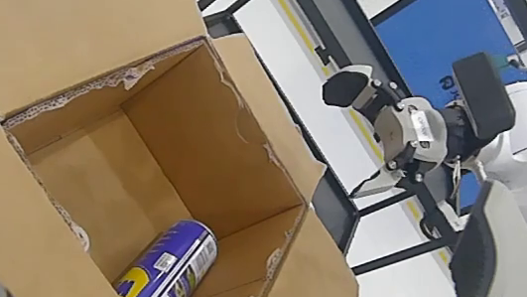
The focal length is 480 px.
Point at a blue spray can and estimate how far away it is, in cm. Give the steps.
Pixel: (167, 276)
Endpoints: (146, 250), (192, 293)
Size in pixels = sqrt((192 - 146)^2 + (293 - 250)^2) = 63 px
True size ≈ 6.4 cm
Depth = focal length * true size / size in pixels = 480 * 6.4 / 63 = 48.8 cm
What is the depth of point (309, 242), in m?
0.525
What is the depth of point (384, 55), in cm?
128.9
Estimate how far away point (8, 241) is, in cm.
24.4
